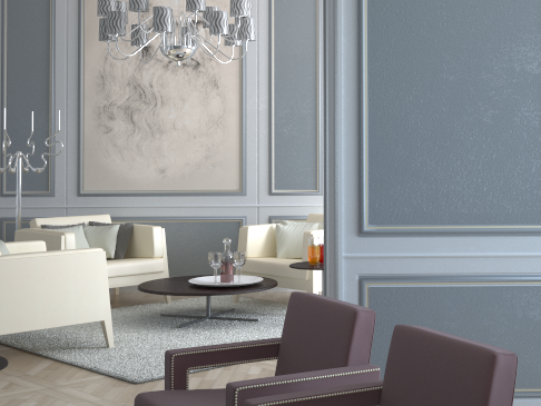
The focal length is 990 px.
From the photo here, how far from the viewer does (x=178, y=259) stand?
779 centimetres

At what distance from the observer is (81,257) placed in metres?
5.52

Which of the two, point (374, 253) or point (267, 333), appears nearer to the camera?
point (374, 253)

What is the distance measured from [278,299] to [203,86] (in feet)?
5.75

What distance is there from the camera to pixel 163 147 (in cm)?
775

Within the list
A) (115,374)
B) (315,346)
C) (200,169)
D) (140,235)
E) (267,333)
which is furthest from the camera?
(200,169)

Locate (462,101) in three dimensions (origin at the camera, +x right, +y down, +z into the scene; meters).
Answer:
(0.78, -0.41, 3.93)

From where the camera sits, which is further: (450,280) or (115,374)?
(115,374)

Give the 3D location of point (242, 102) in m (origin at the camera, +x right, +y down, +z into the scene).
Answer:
(-0.22, -0.77, 7.66)

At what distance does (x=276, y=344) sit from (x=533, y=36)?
1652 millimetres

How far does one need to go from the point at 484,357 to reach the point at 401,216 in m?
1.74

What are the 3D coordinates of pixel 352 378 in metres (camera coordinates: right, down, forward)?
(0.23, 0.49, 2.83)

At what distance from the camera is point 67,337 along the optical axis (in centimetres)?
596

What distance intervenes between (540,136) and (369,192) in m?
0.73

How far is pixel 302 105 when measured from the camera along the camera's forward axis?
7627 mm

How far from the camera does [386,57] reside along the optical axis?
3.95 m

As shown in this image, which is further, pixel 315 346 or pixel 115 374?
pixel 115 374

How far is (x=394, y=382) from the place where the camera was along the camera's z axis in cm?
258

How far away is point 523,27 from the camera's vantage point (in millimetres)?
3887

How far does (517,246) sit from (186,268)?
4.19 m

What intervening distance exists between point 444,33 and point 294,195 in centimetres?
383

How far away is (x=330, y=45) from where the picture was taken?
3.98 meters

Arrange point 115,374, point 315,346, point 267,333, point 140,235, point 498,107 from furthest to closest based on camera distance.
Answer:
point 140,235 > point 267,333 > point 115,374 > point 498,107 > point 315,346
